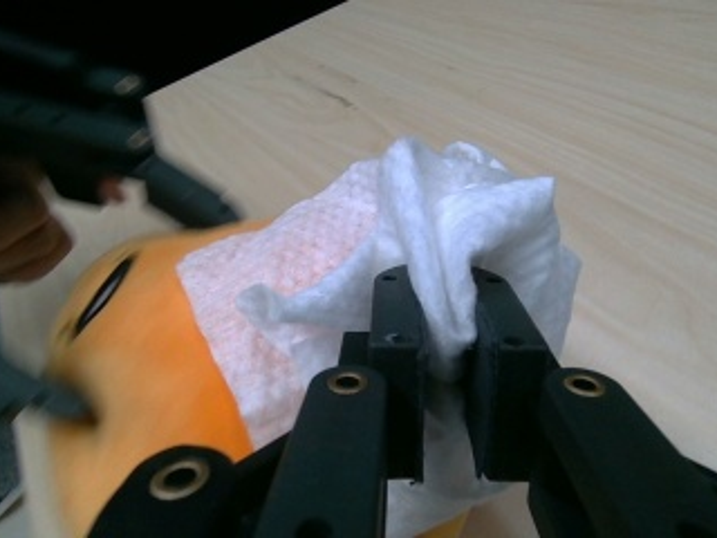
Q1. Say the depth of the wipe at pixel [440, 240]. Measure in inches. A rough figure will do. Write numbers in words.
A1. four inches

Q2. Let me know how far beyond the orange plush at pixel [153, 370] the spot at pixel [19, 326] sits along the viewing direction. Measure in inches. A rough figure will do. Write numbers in words.
A2. six inches

Q3. what depth is the spot at pixel [538, 75] at
Measure in inches. A rough figure will do. Write numbers in words.
A3. thirteen inches

Q4. Depth reading at the spot at pixel [455, 249], in inches? A rough figure will do. Write numbers in words.
A4. four inches

Q5. Find the distance between the spot at pixel [341, 220] and the camera. Measure in inches. A rough figure will do. Write numbers in words.
A5. four inches

Q6. Which is nearer to the camera, would you say: the spot at pixel [529, 86] or the spot at pixel [296, 471]?
A6. the spot at pixel [296, 471]

